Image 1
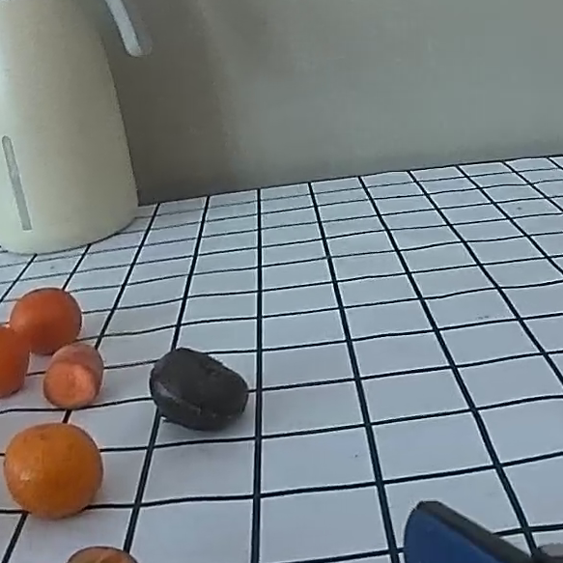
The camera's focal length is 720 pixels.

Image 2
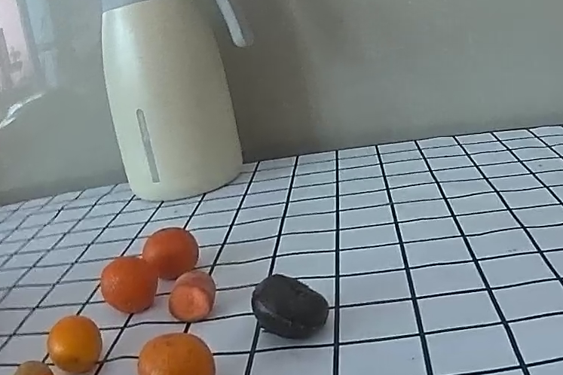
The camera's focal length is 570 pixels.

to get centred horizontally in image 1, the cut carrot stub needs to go right.
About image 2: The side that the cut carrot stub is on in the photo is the left.
